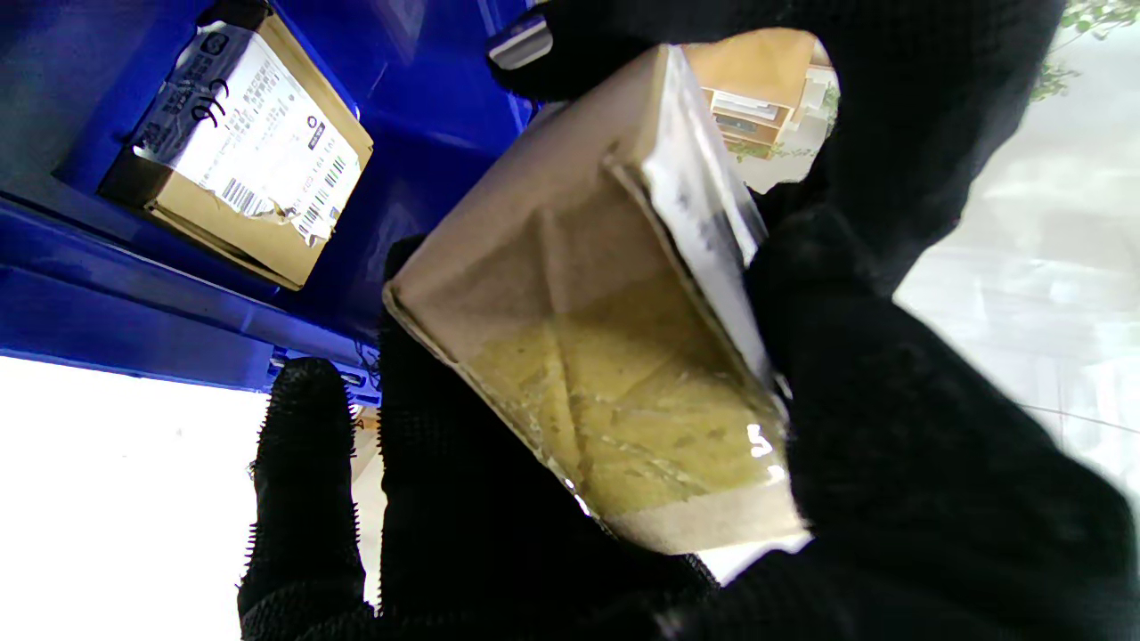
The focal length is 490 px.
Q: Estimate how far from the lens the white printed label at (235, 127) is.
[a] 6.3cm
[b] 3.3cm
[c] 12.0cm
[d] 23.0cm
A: [d]
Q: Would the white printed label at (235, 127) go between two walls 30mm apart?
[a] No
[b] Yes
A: [a]
